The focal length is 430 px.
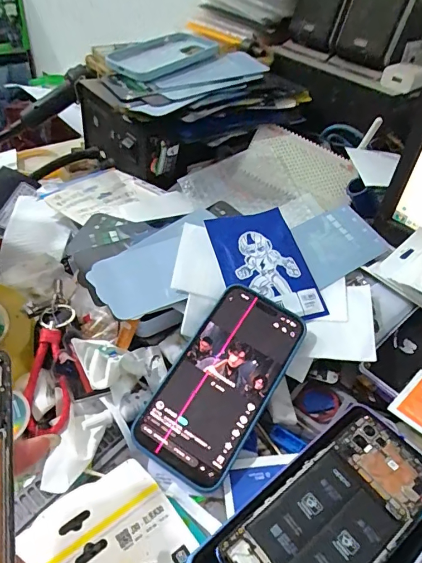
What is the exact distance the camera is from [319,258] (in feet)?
1.452

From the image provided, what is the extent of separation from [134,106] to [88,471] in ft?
1.247

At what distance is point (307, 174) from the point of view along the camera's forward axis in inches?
20.60

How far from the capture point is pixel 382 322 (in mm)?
406

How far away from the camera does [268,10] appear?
0.653 m

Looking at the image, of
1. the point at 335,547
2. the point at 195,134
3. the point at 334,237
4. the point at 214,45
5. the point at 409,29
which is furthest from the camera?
the point at 214,45

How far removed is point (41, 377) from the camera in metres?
0.357

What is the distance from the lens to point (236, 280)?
40.8 cm

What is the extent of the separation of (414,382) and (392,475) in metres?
0.091

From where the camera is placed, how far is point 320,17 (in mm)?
609

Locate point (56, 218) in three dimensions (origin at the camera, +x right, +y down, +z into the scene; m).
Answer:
(-0.190, -0.077, 0.523)

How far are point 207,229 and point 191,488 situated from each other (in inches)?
9.44

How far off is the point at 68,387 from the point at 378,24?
1.901 ft

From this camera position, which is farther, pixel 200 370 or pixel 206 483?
pixel 200 370

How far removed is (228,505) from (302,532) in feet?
0.209

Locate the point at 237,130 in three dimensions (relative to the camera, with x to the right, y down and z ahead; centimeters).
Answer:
(3.3, -19.0, 54.0)

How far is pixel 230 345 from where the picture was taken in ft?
1.208

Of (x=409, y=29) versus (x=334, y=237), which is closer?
(x=334, y=237)

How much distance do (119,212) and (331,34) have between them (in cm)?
40.7

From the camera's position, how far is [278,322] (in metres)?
0.380

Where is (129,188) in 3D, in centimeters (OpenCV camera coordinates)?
(-10.0, -11.4, 52.4)

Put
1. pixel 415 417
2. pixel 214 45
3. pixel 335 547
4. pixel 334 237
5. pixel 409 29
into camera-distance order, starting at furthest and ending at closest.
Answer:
pixel 214 45
pixel 409 29
pixel 334 237
pixel 415 417
pixel 335 547

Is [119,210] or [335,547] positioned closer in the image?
[335,547]
